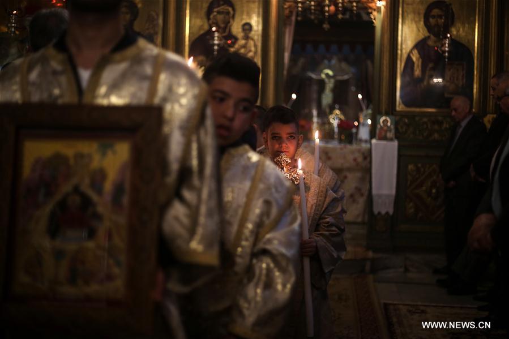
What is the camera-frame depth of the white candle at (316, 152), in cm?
323.6
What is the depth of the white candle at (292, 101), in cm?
1306.2
